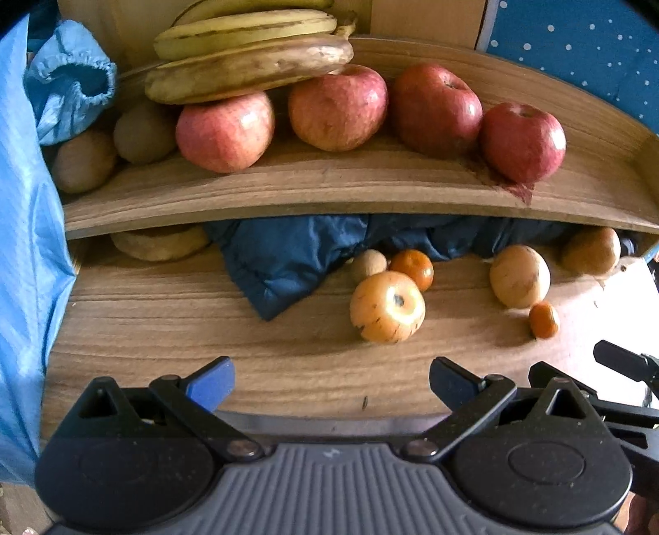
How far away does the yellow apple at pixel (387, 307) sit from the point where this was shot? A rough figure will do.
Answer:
Approx. 18cm.
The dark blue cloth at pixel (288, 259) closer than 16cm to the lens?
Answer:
No.
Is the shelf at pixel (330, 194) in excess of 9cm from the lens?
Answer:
Yes.
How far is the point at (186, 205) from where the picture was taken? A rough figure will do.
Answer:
Approx. 18cm.
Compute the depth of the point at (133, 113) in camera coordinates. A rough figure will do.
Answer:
Approx. 17cm.
